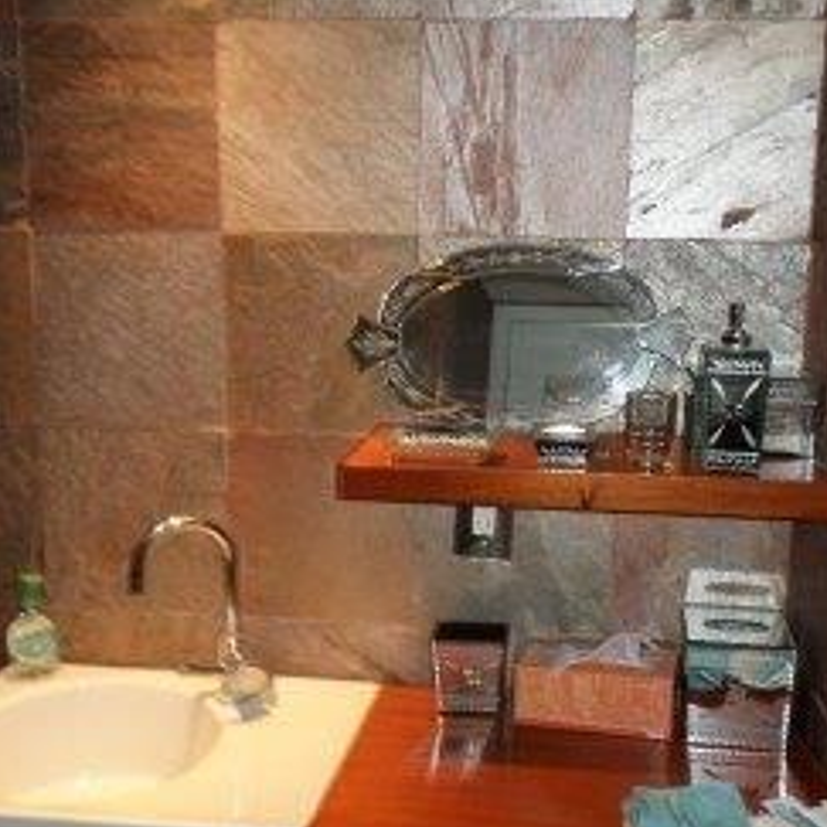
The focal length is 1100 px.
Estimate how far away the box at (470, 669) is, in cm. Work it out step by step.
Edge pixels: (470, 621), (470, 717)
Real size ≈ 15.2 cm
Apparent size = 717 - 621 = 96 px
Distance from the camera = focal length × real size / apparent size = 1100 × 15.2 / 96 = 174.2 cm
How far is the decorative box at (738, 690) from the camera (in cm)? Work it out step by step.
Edge pixels: (783, 628), (783, 751)
Real size ≈ 17.9 cm
Apparent size = 751 - 628 = 123 px
Distance from the camera = focal length × real size / apparent size = 1100 × 17.9 / 123 = 160.1 cm
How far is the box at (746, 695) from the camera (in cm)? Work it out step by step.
Edge pixels: (680, 695), (793, 695)
Real size ≈ 16.4 cm
Apparent size = 793 - 680 = 113 px
Distance from the camera = focal length × real size / apparent size = 1100 × 16.4 / 113 = 159.6 cm
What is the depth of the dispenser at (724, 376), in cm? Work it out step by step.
Edge pixels: (738, 301), (720, 471)
Real size ≈ 22.3 cm
Apparent size = √((738 - 720)² + (471 - 301)²) = 171 px
Distance from the camera = focal length × real size / apparent size = 1100 × 22.3 / 171 = 143.5 cm
